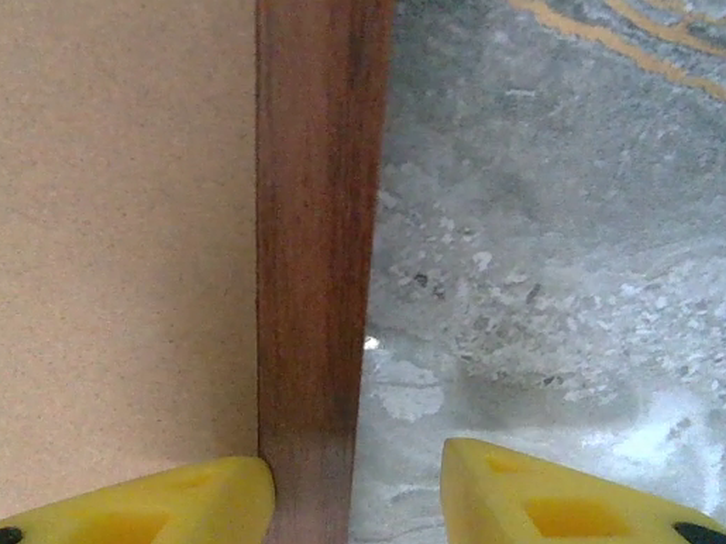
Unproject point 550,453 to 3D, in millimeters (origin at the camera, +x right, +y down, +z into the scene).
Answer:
(35, 34, 105)

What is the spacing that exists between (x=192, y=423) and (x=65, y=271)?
0.035m

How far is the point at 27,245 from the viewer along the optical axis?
0.085 metres

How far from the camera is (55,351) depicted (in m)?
0.094

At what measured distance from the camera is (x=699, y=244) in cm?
8.7

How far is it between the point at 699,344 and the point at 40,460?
12.0 centimetres

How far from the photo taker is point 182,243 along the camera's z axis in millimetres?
85

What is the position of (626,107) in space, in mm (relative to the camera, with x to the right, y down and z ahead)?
(37, -23, 78)

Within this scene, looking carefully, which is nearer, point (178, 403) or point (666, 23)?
point (666, 23)

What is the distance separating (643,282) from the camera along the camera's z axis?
0.295ft

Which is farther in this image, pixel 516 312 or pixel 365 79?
pixel 516 312

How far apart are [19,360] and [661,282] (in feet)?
0.359

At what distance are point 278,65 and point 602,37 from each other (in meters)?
0.044

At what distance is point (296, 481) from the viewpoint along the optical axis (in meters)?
0.099

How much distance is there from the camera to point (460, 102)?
7.8cm

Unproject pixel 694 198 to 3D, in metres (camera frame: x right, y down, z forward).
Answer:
(0.049, -0.011, 0.084)

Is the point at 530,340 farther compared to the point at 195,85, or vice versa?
the point at 530,340

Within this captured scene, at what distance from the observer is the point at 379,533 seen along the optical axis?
0.115 meters

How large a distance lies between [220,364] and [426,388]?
3.7cm

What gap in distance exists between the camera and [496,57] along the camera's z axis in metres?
0.076

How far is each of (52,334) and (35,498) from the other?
38 millimetres
